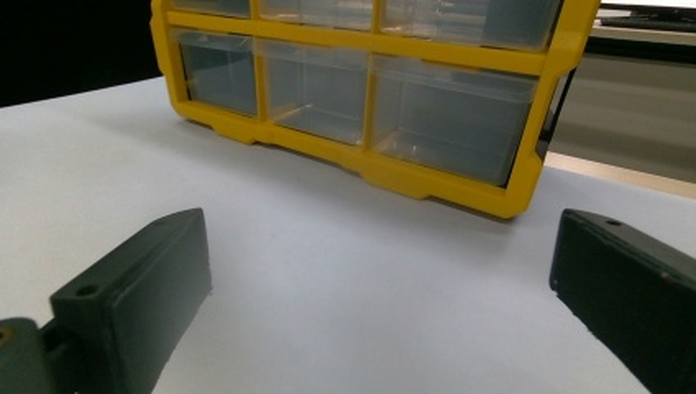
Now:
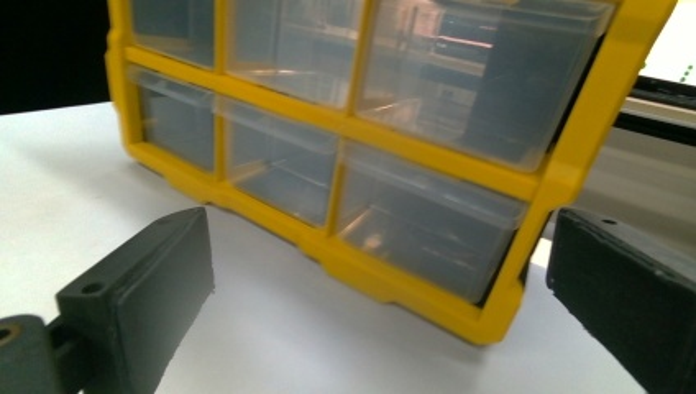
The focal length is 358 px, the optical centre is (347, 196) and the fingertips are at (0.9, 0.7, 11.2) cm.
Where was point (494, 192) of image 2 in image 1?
[508, 75]
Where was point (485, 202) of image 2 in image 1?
[501, 84]
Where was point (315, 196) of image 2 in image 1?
[349, 126]
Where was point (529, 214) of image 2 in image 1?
[539, 85]
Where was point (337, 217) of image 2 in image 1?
[372, 131]
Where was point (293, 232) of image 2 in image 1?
[334, 152]
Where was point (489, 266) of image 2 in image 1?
[510, 144]
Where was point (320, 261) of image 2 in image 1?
[361, 174]
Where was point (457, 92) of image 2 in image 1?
out of view
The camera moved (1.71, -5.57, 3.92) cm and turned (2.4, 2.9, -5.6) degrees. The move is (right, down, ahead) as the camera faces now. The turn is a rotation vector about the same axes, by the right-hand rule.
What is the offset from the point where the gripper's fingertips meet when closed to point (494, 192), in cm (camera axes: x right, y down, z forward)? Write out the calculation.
In image 1: (508, 75)
Lens distortion: small
With the camera's turn undone = (508, 75) rotated by (-2.4, -2.9, 5.6) degrees = (495, 109)
Disparity in y = 109 − 192 = -83 px
Pixels from centre = 109 − 196 = -87 px
Depth = (focal length × move down − pixels from centre × move ahead) ÷ disparity = (358 × (-5.57) − (-87) × 3.92) ÷ (-83) = (-1994.06 − (-341.04)) ÷ (-83) = -1653.02 ÷ (-83) = 19.9 cm
Right of the camera = (x − centre x) × depth ÷ focal length = (494 − 347) × 19.9 ÷ 358 = 8.2 cm
Down from the camera = (y − centre y) × depth ÷ focal length = (192 − 196) × 19.9 ÷ 358 = -0.2 cm
Offset = (right, down, depth) − fingertips = (8.2, -0.2, 19.9) − (0.9, 0.7, 11.2) = (7.3, -0.9, 8.7) cm
If I closed now, would that point be between the fingertips? no
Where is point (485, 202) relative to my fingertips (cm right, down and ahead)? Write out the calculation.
In image 1: (501, 84)
Lens distortion: small
With the camera's turn undone = (501, 84) rotated by (-2.4, -2.9, 5.6) degrees = (487, 116)
Disparity in y = 116 − 202 = -86 px
Pixels from centre = 116 − 196 = -80 px
Depth = (focal length × move down − pixels from centre × move ahead) ÷ disparity = (358 × (-5.57) − (-80) × 3.92) ÷ (-86) = (-1994.06 − (-313.6)) ÷ (-86) = -1680.46 ÷ (-86) = 19.5 cm
Right of the camera = (x − centre x) × depth ÷ focal length = (485 − 347) × 19.5 ÷ 358 = 7.5 cm
Down from the camera = (y − centre y) × depth ÷ focal length = (202 − 196) × 19.5 ÷ 358 = 0.3 cm
Offset = (right, down, depth) − fingertips = (7.5, 0.3, 19.5) − (0.9, 0.7, 11.2) = (6.6, -0.4, 8.3) cm
If I closed now, would that point be between the fingertips? no
